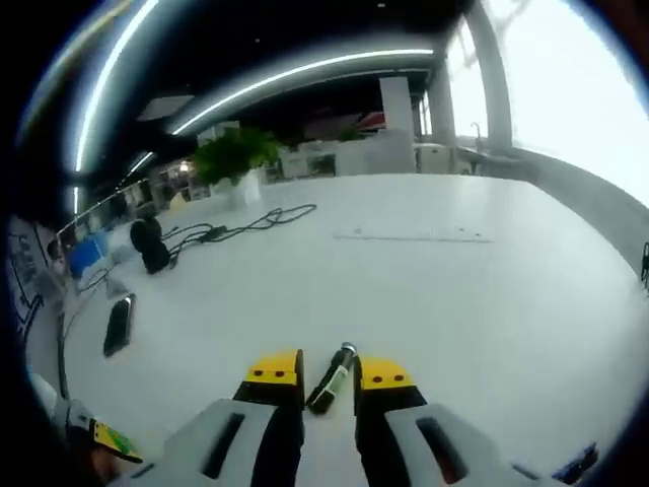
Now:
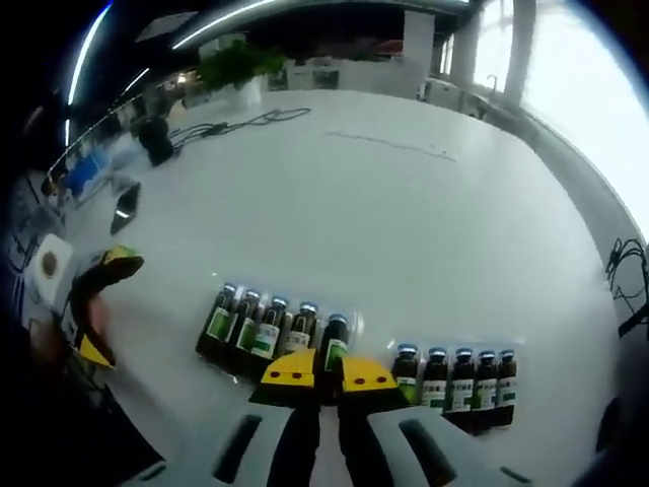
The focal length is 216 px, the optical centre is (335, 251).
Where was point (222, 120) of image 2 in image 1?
[221, 222]
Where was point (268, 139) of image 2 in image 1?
[273, 250]
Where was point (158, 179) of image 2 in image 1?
[155, 290]
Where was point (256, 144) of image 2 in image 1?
[259, 257]
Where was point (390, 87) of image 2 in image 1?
[386, 164]
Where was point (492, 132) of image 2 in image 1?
[497, 186]
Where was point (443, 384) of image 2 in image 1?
out of view
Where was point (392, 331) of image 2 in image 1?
out of view
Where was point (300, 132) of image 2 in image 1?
[308, 238]
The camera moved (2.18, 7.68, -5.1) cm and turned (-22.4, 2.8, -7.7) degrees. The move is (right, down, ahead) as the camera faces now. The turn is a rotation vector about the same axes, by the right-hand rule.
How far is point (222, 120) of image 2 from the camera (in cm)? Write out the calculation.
Match in image 1: (221, 222)
Lens distortion: too large to triangulate
Depth by eye ≈ 59.6 cm
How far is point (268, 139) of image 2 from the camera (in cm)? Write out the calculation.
Match in image 1: (273, 250)
Lens distortion: too large to triangulate
Depth by eye ≈ 41.8 cm
